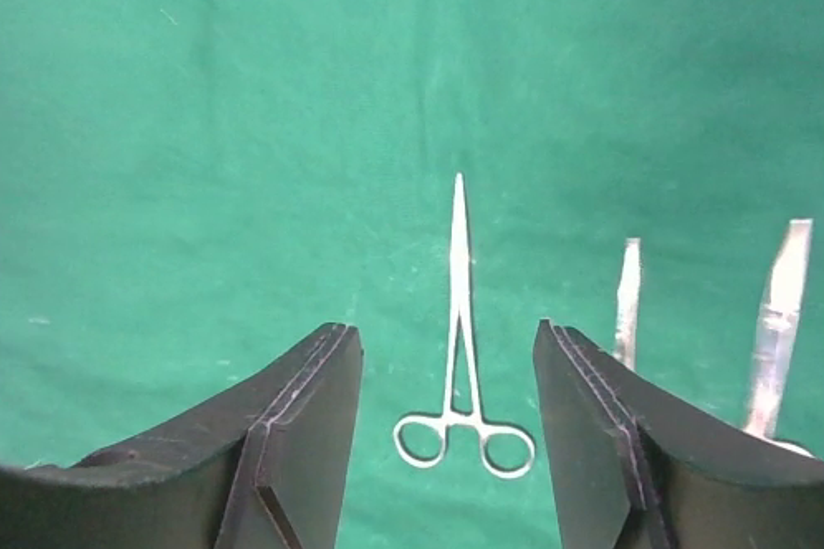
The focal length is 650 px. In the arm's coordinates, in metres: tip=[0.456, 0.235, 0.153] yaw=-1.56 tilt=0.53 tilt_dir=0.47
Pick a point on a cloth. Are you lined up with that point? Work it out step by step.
Cloth: pixel (217, 75)
Going straight down, the gripper lands at: (522, 170)
Offset right in the picture ≈ -0.137 m
Offset up in the picture ≈ 0.033 m
Picture right, in the arm's axes = (cos(yaw), sin(yaw)) = (cos(-1.56), sin(-1.56)) = (0.011, -1.000)
Picture up, in the arm's axes = (-sin(yaw), cos(yaw)) = (1.000, 0.011)
Move = offset right × picture right + offset up × picture up = -0.137 × (0.011, -1.000) + 0.033 × (1.000, 0.011) = (0.031, 0.137) m
New position = tip + move = (0.456, 0.235) + (0.031, 0.137) = (0.487, 0.372) m
Length of the move = √(0.031² + 0.137²) = 0.140 m
Lined up (within 0.02 m)? 0.140 ≥ 0.02, so no
